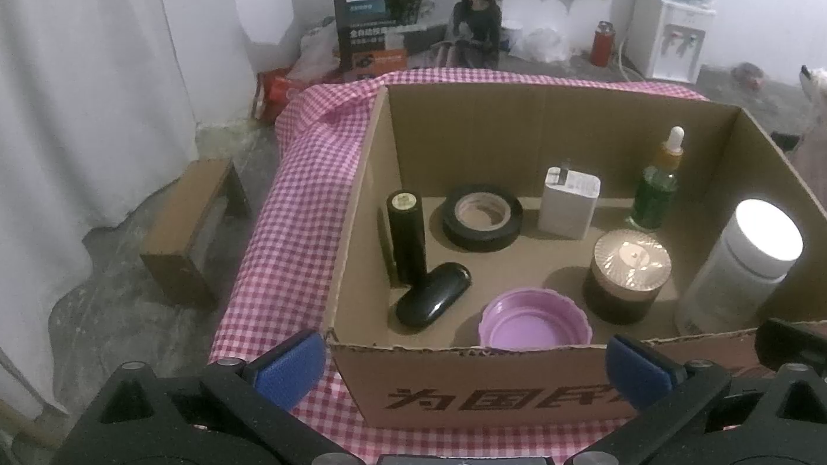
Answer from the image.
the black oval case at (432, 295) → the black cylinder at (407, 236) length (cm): 5
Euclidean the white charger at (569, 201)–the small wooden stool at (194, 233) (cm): 73
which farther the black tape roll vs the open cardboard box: black tape roll
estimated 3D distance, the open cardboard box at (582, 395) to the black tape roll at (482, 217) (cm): 19
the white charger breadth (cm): 4
